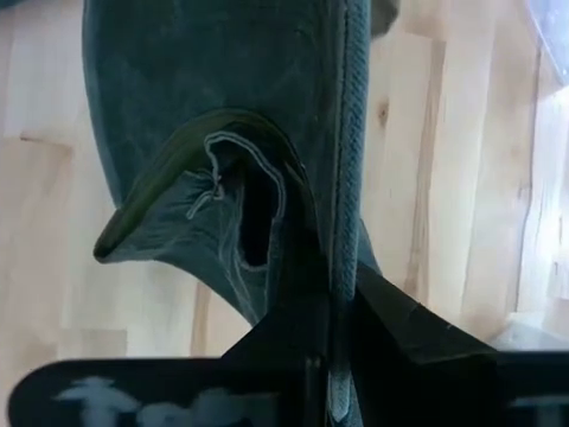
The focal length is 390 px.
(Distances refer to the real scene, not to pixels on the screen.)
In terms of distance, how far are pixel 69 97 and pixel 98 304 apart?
0.460ft

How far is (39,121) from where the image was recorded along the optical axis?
0.851ft

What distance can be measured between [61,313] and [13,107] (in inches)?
5.47

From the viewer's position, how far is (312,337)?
0.062 metres

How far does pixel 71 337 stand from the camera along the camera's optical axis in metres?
0.269

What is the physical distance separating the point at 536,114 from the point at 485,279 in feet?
0.500

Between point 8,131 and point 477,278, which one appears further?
point 477,278

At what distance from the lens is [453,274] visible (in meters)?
0.319

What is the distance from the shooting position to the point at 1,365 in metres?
0.262

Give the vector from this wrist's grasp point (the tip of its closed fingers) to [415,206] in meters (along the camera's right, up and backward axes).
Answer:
(0.091, 0.024, -0.201)

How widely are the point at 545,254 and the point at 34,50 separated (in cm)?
43.1

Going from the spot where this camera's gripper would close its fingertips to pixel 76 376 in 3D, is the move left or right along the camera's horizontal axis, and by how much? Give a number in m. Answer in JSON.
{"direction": "left", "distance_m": 0.035}

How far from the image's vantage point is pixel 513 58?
31.9cm

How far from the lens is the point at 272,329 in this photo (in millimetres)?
65

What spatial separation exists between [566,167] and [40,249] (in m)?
0.428

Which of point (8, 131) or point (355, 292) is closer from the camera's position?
point (355, 292)

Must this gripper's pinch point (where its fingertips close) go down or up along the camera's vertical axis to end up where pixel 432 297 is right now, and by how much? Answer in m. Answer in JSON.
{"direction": "down", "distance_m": 0.052}

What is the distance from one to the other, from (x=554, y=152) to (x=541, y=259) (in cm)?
9.7

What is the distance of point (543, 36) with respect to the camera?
1.060 ft

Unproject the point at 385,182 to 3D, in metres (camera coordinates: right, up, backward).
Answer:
(0.081, 0.025, -0.304)

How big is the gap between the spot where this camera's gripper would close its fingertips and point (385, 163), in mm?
214

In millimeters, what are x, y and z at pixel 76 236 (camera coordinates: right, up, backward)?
(-140, -16, -266)

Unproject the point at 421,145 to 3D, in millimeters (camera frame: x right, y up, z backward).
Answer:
(112, 56, -308)

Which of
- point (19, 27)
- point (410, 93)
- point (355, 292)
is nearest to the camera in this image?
point (355, 292)

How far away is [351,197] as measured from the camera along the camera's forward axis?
8.5cm

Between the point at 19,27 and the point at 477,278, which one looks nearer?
the point at 19,27

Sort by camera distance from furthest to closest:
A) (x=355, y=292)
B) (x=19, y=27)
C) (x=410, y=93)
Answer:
1. (x=410, y=93)
2. (x=19, y=27)
3. (x=355, y=292)
